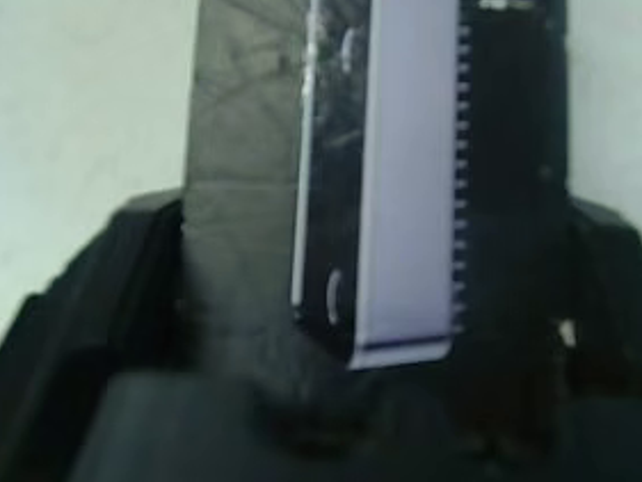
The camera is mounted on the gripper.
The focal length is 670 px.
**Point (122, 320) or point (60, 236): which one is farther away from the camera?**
point (60, 236)

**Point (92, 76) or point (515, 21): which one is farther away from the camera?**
point (92, 76)

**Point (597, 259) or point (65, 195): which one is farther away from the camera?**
point (65, 195)

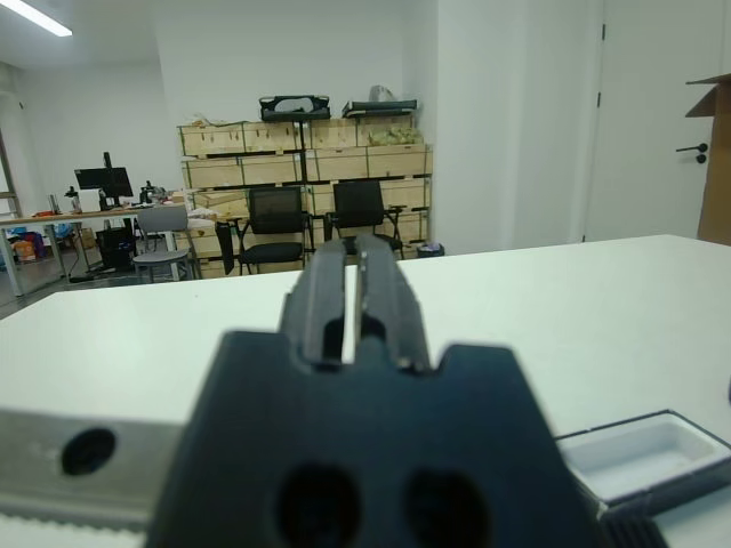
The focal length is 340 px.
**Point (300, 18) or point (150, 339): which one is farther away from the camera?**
point (300, 18)

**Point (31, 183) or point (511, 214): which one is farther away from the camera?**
point (31, 183)

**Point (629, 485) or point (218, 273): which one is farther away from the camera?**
point (218, 273)

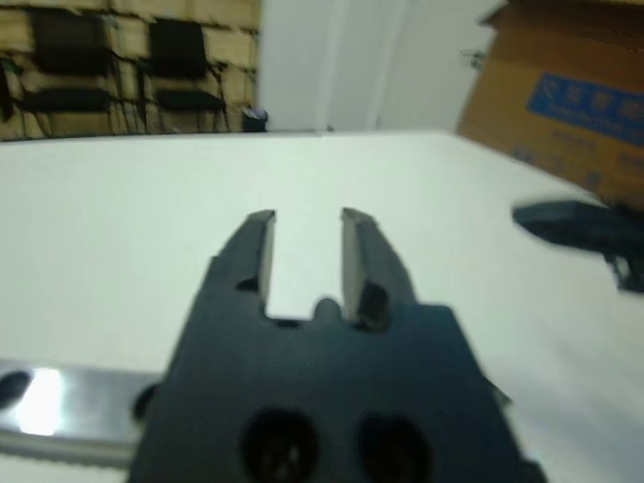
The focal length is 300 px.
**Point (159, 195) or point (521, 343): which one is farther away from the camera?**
point (159, 195)

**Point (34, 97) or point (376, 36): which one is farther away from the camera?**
point (376, 36)

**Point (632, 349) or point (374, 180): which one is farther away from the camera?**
point (374, 180)

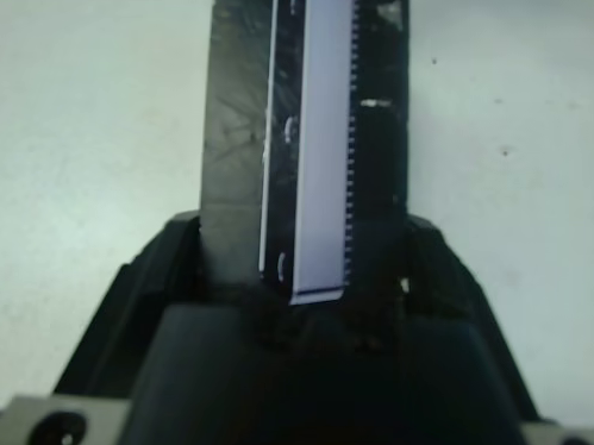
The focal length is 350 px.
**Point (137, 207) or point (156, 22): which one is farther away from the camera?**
point (156, 22)

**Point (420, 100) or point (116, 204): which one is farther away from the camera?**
point (420, 100)

